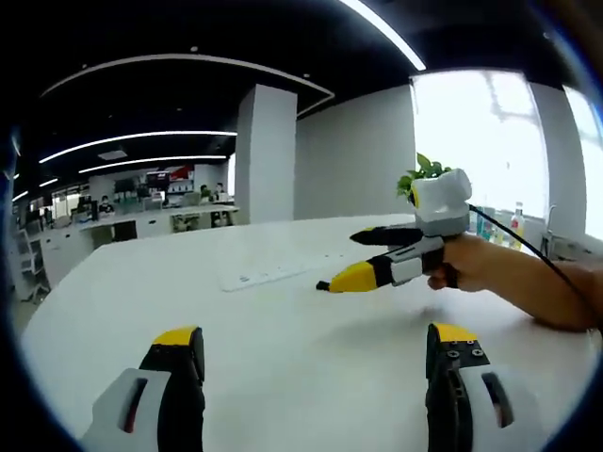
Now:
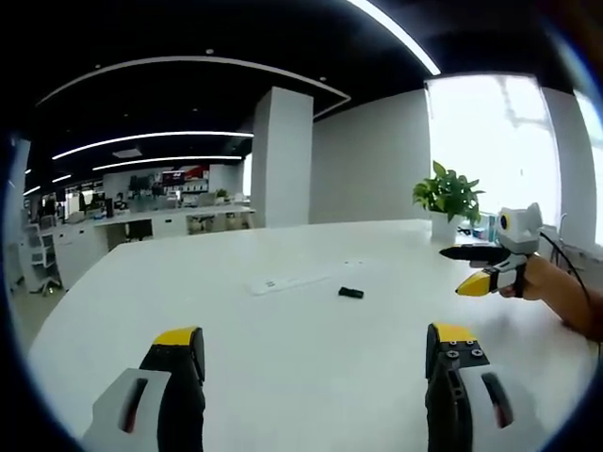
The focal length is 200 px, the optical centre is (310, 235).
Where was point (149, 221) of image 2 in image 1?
[133, 223]
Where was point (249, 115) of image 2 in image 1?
[232, 113]
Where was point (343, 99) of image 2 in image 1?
[327, 96]
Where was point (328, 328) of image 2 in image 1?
[302, 324]
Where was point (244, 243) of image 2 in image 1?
[226, 239]
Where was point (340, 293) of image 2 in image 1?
[318, 287]
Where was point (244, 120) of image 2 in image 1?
[228, 118]
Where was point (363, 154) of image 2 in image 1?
[347, 151]
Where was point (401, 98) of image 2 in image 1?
[386, 94]
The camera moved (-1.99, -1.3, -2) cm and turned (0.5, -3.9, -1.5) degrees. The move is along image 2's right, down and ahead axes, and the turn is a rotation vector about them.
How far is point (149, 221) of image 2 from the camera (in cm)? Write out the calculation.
Match in image 1: (133, 223)
Lens distortion: too large to triangulate
Depth by eye: about 143.2 cm
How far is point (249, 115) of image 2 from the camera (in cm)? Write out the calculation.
Match in image 1: (232, 113)
Lens distortion: too large to triangulate
Depth by eye: about 347.3 cm
